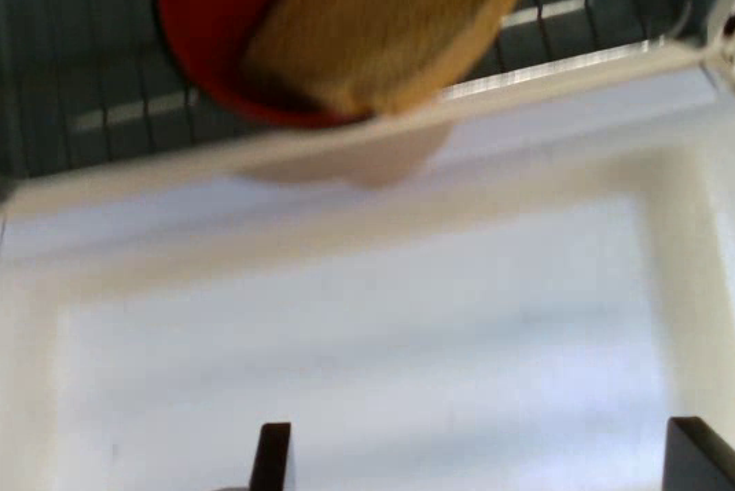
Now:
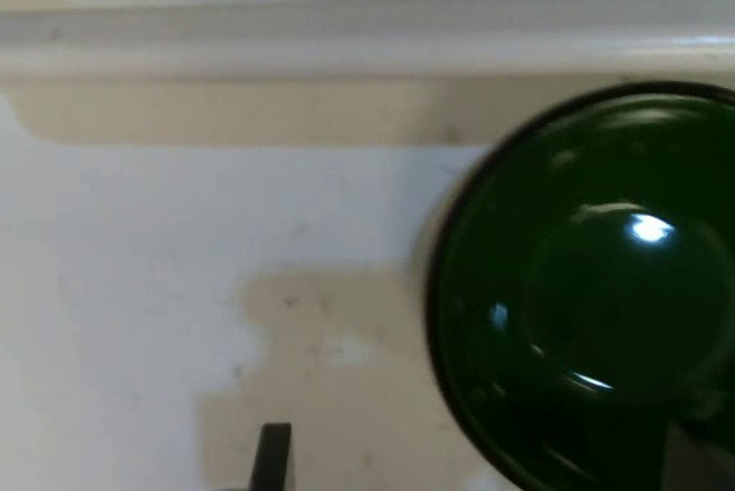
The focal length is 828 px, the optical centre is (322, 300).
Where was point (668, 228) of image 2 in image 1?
out of view
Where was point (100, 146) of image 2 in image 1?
out of view
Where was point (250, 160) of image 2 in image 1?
out of view
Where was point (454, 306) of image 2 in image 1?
out of view
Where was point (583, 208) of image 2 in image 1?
out of view
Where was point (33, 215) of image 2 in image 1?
out of view
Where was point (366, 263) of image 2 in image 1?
out of view
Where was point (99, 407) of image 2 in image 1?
out of view
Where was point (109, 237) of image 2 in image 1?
out of view
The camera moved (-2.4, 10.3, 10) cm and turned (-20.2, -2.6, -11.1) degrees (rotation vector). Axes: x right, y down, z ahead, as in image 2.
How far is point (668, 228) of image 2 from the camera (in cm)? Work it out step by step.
Same point in image 1: out of view, so can't triangulate
Depth by eye ≈ 32.5 cm
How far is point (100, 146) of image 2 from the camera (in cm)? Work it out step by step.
Same point in image 1: out of view, so can't triangulate
Depth by eye ≈ 37.9 cm
